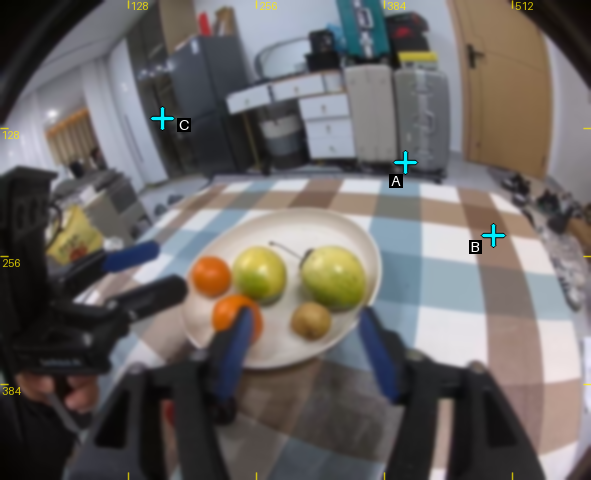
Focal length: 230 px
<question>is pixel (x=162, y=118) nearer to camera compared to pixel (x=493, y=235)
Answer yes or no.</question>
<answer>no</answer>
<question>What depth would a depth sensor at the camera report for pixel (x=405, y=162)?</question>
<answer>roughly 132.5 centimetres</answer>
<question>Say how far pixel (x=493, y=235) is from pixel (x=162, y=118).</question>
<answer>roughly 295.1 centimetres</answer>
